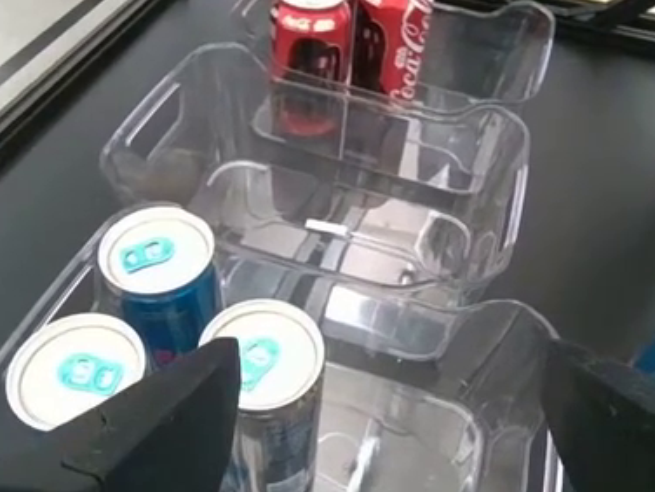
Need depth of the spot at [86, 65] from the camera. 59.3 centimetres
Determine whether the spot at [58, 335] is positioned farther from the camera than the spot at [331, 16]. No
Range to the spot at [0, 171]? 49.3 centimetres
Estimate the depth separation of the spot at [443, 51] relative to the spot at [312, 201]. 14.0 centimetres
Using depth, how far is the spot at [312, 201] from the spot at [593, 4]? 48.6 centimetres
